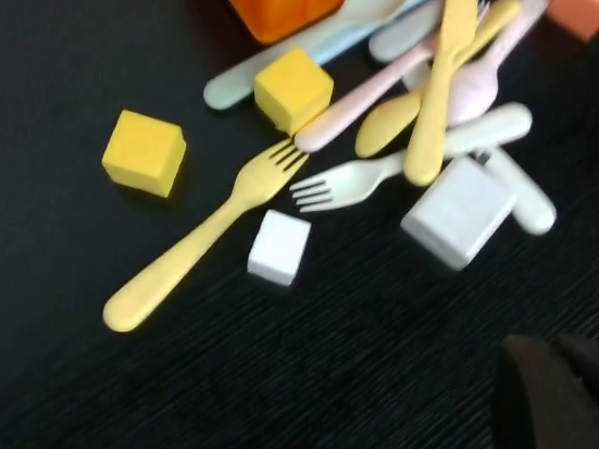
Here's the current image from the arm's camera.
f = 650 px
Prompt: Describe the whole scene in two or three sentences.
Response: Pastel-coloured utensils, including forks and spoons, lie in a loose pile towards the upper right of a dark surface. Yellow and white blocks are scattered around them, and part of an orange object shows at the top edge. A dark shape, probably part of the gripper, pokes in at the lower right corner.

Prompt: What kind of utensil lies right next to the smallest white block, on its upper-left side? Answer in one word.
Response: Fork

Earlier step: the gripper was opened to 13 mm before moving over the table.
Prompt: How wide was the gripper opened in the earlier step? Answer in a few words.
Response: 13 mm

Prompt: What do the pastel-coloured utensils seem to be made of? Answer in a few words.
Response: Plastic

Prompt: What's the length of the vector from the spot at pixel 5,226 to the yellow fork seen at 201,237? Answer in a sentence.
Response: The 3D distance between the spot at pixel 5,226 and the yellow fork seen at 201,237 comes to 119 millimetres.

